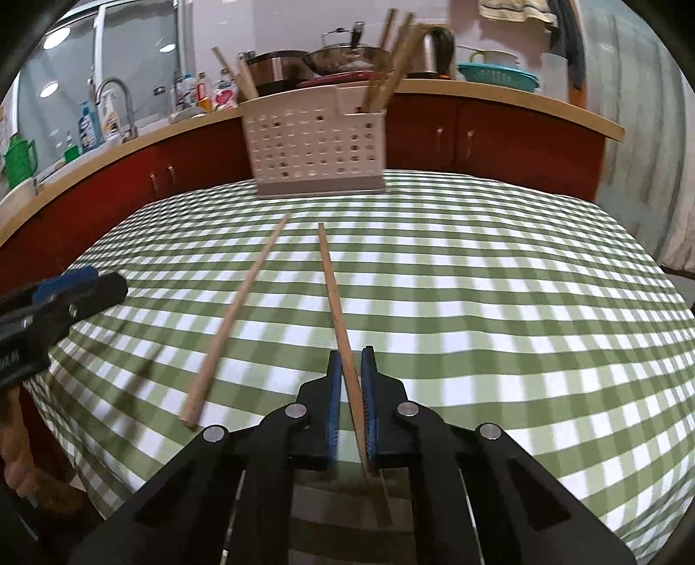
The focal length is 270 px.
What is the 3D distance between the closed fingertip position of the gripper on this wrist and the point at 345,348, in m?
0.011

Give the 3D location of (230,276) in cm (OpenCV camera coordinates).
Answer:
(-9.7, -1.3, 20.3)

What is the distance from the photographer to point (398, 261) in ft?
0.658

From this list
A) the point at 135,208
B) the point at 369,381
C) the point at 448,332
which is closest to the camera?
the point at 369,381

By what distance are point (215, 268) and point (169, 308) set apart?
59 millimetres

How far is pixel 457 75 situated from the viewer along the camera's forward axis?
65.6cm

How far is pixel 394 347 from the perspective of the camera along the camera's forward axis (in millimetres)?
138

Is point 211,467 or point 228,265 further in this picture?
point 228,265

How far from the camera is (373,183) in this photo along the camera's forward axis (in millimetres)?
319

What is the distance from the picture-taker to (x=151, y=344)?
0.148 meters

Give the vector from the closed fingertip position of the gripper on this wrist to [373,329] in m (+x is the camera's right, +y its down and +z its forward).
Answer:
(0.012, -0.016, 0.019)

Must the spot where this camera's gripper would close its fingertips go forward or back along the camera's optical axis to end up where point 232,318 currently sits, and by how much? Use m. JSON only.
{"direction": "forward", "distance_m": 0.032}

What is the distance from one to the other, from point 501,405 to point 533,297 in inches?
3.72

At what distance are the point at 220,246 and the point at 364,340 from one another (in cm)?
19.1

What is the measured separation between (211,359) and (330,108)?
287 millimetres

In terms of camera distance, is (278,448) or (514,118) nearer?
(278,448)

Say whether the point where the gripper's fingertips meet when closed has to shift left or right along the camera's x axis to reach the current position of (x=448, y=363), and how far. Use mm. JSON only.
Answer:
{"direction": "right", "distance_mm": 48}

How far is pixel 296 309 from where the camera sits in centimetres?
16.6

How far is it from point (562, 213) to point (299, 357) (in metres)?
0.386

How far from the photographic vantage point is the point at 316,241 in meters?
0.235

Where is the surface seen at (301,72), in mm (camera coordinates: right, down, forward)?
(-199, -901, 798)

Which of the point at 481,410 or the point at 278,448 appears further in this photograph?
the point at 481,410

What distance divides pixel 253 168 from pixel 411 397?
347 mm

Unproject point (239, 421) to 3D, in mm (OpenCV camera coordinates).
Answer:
(-52, 61, 108)

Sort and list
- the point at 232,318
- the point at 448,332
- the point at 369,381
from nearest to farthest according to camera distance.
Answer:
the point at 369,381 < the point at 448,332 < the point at 232,318

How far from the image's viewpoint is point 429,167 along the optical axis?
1.965 feet

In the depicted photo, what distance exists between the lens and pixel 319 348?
0.462 feet
